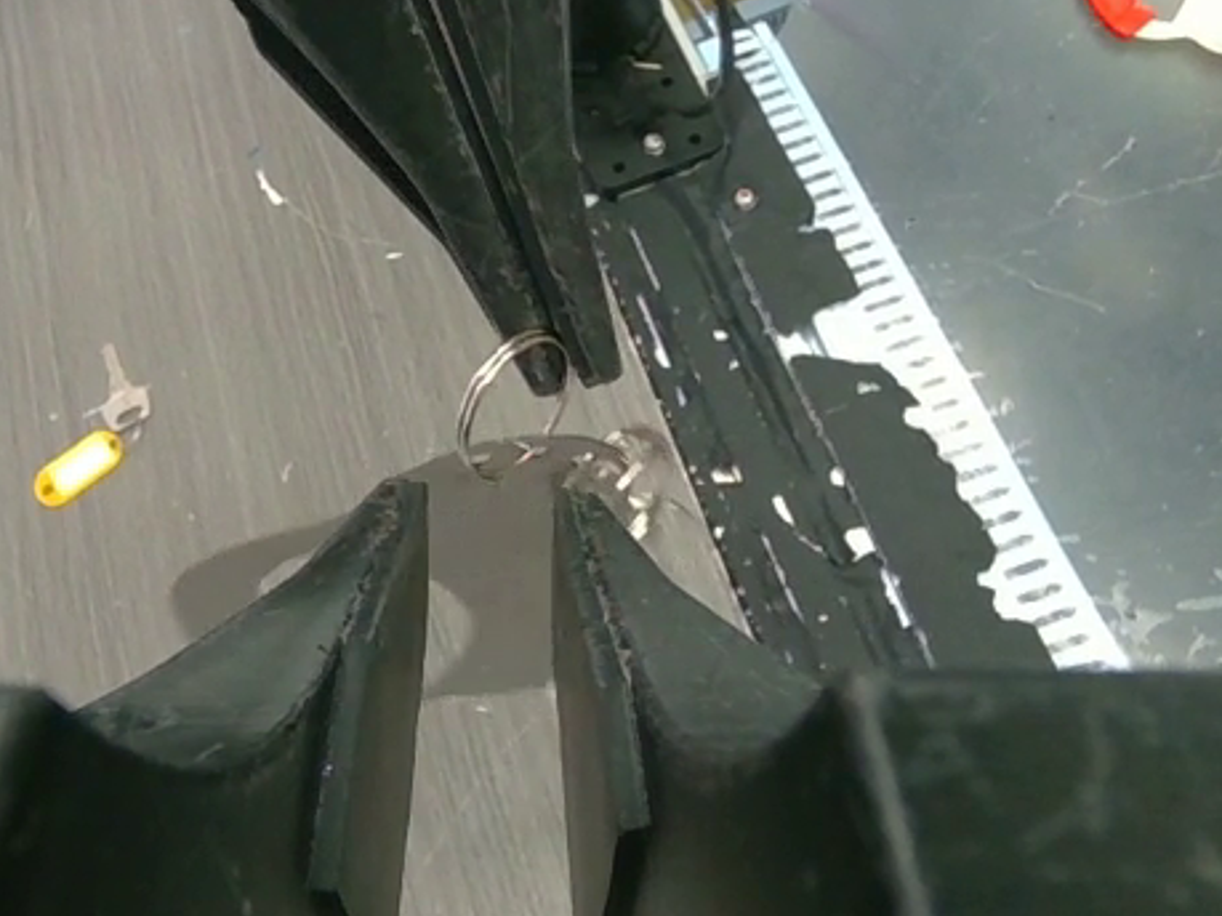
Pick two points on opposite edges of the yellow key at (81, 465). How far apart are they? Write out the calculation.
Physical size ~ 5.1 cm
Opposite edges: (37, 498), (121, 437)
Apparent size = sqrt((121 - 37)**2 + (498 - 437)**2) = 104 px
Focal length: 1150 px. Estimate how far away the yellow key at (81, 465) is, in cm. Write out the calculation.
Depth = focal length * physical size / apparent size = 1150 * 5.1 / 104 = 56.4 cm
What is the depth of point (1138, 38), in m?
0.554
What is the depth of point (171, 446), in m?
0.571
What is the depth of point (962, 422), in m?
0.491
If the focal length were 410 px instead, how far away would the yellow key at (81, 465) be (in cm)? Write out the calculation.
Depth = focal length * physical size / apparent size = 410 * 5.1 / 104 = 20.1 cm
